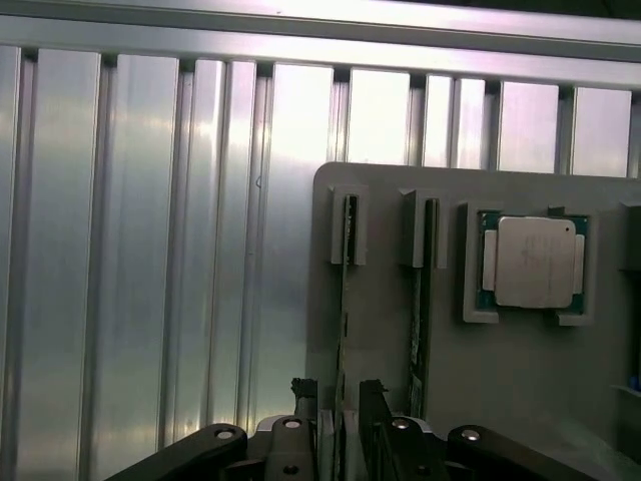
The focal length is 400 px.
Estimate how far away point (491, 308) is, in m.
0.19
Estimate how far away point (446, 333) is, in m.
0.20
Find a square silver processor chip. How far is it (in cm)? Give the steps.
Pixel: (535, 246)
Endpoints: (534, 308), (536, 218)
Apparent span = √((536 - 534)² + (308 - 218)²) = 90 px
Real span ≈ 4.3 cm
Depth = focal length × real span / apparent span = 400 × 4.3 / 90 = 19.1 cm
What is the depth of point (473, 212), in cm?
18.8
